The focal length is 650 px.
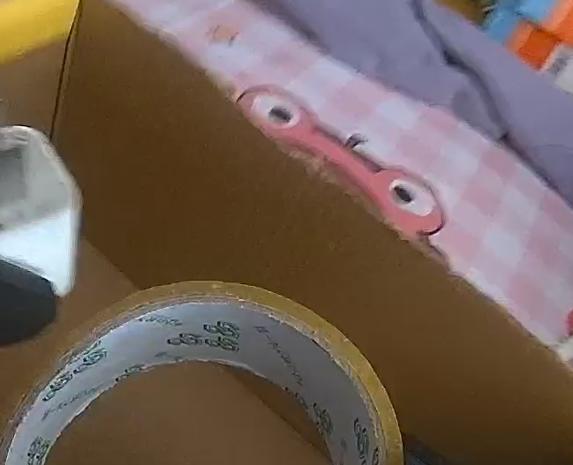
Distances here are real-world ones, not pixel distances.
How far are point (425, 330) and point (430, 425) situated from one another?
35 mm

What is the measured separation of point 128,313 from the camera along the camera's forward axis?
0.12 metres

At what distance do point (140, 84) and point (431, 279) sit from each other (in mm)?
117

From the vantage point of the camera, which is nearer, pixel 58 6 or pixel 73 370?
pixel 73 370

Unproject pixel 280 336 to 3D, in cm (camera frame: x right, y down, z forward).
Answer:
(-0.1, 2.1, 13.2)

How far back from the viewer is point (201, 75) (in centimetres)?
20.8

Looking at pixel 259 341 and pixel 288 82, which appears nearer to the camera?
pixel 259 341

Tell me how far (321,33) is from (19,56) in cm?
28.5

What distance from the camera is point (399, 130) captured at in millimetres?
434

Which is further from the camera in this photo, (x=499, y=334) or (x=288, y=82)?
(x=288, y=82)

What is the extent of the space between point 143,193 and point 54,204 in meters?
0.13

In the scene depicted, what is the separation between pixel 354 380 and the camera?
12.7cm

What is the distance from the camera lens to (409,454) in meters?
0.12

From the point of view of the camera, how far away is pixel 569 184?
0.46 m

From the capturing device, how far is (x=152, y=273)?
0.27 meters

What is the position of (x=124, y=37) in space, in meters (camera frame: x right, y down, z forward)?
(-0.054, -0.068, 0.215)

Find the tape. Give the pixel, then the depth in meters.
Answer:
(192, 456), 0.240 meters

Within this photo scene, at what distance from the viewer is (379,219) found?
7.83 inches
